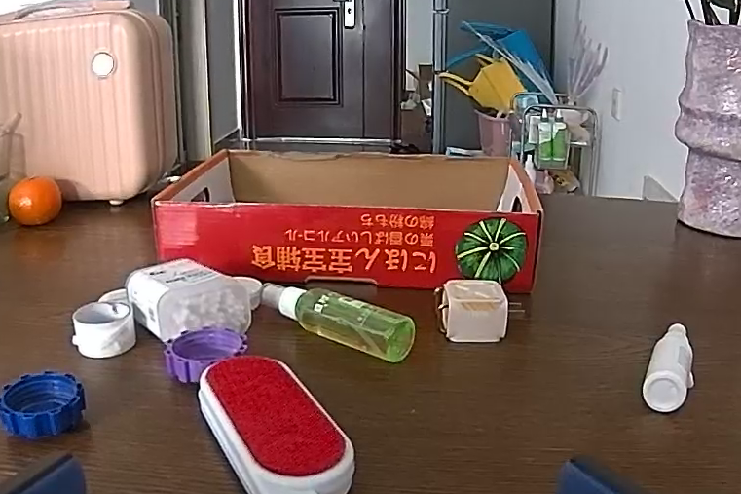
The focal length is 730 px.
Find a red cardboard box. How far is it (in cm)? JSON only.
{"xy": [405, 221], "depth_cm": 58.3}
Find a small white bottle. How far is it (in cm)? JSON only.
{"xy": [670, 375], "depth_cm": 40.8}
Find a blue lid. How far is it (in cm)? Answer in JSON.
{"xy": [37, 405], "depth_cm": 42.3}
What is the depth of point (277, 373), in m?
0.417
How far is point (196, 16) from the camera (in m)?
4.205
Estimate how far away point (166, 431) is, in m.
0.411
